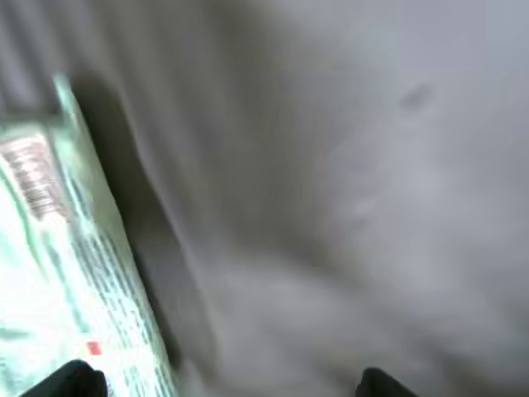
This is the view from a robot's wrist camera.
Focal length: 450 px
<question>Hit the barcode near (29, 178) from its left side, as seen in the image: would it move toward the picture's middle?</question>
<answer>yes</answer>
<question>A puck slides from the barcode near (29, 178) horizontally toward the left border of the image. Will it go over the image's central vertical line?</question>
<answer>no</answer>
